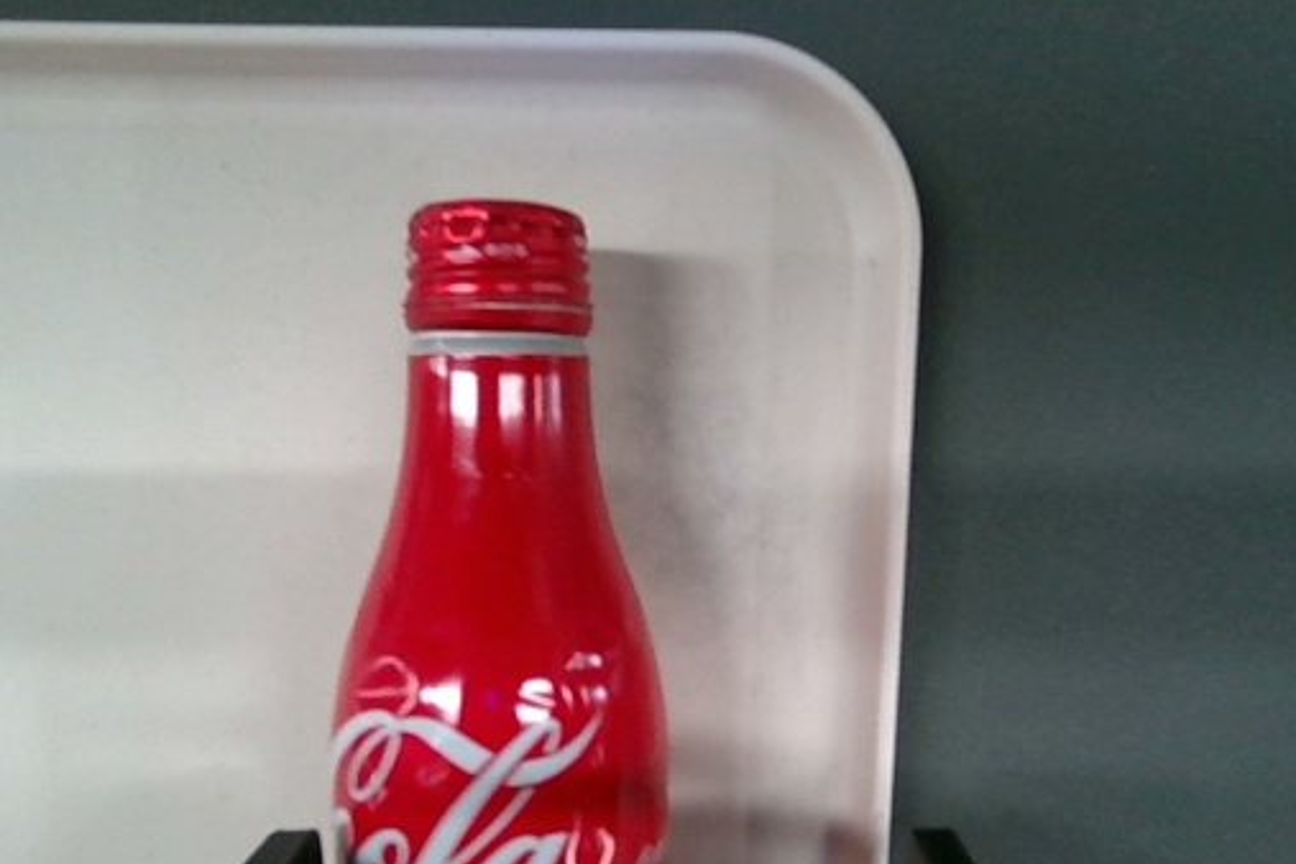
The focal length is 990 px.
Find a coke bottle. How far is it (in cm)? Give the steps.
Position in the image: (504, 714)
Opposite edges: (346, 660), (653, 660)
Size in pixels = 653 - 346 = 307 px
Real size ~ 4.5 cm
Depth = focal length * real size / size in pixels = 990 * 4.5 / 307 = 14.5 cm
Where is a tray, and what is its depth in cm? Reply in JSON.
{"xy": [95, 407], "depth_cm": 18.8}
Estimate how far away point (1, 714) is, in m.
0.19
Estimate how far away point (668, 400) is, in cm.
18.5
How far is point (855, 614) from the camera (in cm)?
18.6
